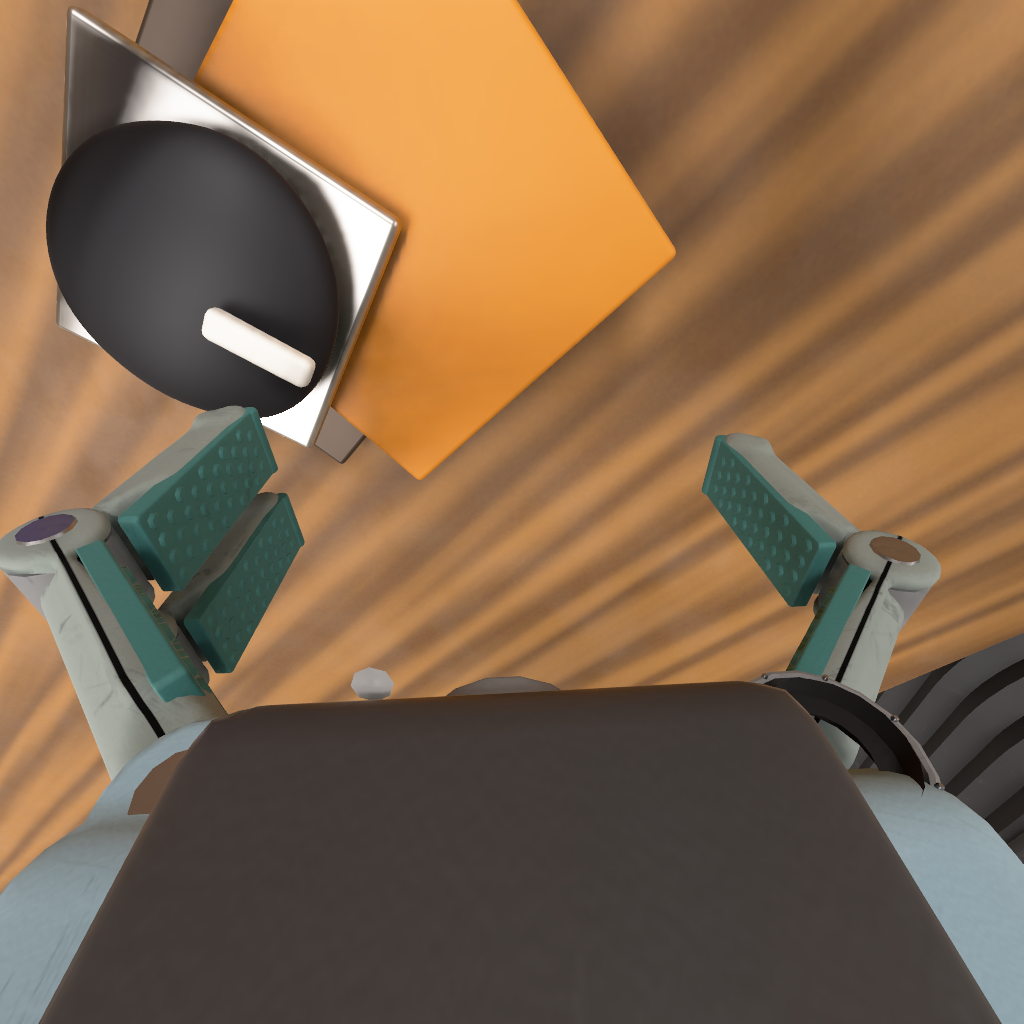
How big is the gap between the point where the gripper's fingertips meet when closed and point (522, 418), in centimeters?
9.9

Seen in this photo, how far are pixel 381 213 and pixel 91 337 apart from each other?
3.82 inches

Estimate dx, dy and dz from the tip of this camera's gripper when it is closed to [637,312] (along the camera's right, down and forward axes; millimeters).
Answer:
(57, -73, 65)

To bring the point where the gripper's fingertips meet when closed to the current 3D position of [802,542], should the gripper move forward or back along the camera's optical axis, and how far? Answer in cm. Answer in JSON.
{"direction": "back", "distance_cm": 3.8}

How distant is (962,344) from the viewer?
201mm

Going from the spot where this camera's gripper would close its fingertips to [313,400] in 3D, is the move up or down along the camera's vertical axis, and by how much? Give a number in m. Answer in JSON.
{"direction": "up", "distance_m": 0.024}

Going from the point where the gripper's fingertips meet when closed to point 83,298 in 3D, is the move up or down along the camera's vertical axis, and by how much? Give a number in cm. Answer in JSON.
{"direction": "up", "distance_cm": 4.2}

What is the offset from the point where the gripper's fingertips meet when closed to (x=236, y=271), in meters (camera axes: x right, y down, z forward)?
(-0.061, -0.045, -0.023)

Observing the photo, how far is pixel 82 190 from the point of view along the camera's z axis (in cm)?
10.5

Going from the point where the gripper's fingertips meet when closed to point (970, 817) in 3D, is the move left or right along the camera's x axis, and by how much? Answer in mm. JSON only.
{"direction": "right", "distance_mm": 41}

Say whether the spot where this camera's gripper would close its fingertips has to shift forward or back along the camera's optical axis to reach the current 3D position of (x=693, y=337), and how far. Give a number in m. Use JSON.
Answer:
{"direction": "forward", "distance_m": 0.070}

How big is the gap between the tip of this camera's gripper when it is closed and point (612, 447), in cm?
11.6

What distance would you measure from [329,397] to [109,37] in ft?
0.286

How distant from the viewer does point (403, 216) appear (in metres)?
0.124

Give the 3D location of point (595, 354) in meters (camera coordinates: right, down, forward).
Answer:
(0.037, -0.070, 0.207)

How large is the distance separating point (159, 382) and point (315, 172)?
7.0 centimetres

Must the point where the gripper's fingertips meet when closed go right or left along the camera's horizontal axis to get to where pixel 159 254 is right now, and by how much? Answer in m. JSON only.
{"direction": "left", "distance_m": 0.077}

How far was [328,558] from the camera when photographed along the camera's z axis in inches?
10.98

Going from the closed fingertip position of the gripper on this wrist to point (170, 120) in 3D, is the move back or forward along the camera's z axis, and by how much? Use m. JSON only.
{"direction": "back", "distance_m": 0.023}

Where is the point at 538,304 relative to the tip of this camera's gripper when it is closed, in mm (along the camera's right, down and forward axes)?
(12, -49, 4)
